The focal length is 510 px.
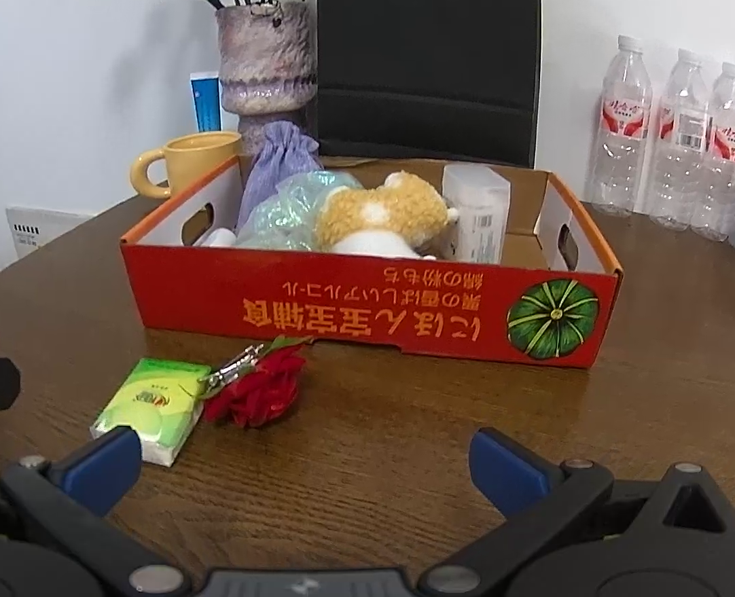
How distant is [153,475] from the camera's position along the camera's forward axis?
0.769ft

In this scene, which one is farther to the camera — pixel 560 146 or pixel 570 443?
pixel 560 146

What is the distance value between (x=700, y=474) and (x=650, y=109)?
580mm

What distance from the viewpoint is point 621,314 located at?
15.01 inches

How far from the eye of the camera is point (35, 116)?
91.6cm

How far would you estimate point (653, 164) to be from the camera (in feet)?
1.79

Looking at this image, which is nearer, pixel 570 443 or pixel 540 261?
pixel 570 443

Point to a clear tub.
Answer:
(474,212)

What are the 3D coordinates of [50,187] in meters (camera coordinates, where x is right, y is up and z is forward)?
(-0.738, 0.271, 1.002)

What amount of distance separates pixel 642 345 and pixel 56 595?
0.39 m

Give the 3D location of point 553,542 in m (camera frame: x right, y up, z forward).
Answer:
(0.029, -0.036, 0.067)

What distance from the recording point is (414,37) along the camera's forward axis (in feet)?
1.62

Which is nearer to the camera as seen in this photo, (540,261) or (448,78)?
(540,261)

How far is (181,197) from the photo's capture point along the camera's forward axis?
394 millimetres

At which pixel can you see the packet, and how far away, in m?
(149,409), 0.249 m

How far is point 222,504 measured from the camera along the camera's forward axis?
0.734 feet

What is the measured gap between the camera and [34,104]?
0.90 metres

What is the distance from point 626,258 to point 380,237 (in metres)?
0.29

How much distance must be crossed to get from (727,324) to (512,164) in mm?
279
